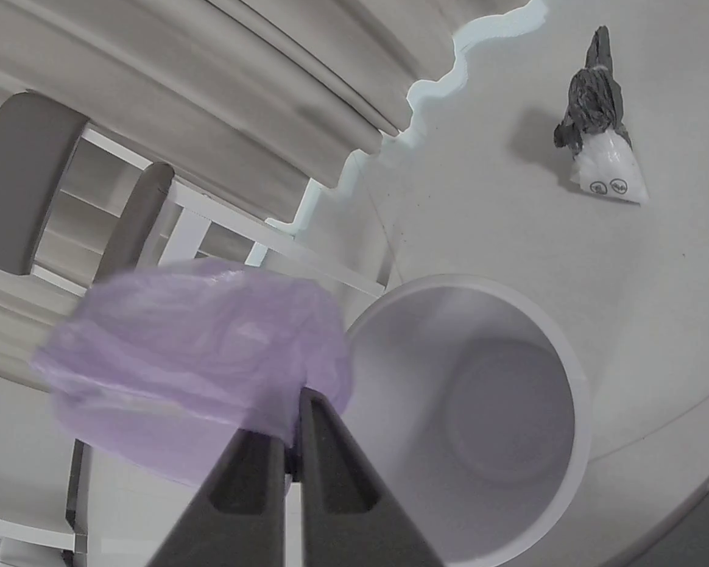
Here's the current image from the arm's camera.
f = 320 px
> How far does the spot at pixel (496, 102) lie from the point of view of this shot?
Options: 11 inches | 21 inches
21 inches
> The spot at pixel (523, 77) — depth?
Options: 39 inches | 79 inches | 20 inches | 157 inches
20 inches
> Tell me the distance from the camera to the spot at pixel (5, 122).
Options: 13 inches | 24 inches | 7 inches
13 inches
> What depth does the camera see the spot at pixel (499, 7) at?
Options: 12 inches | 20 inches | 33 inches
20 inches
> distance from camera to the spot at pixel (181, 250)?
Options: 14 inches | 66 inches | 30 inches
14 inches
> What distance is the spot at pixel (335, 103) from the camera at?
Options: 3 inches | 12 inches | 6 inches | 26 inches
26 inches
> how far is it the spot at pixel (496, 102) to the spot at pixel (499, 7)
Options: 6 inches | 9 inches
9 inches
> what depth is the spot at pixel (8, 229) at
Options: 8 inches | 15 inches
15 inches
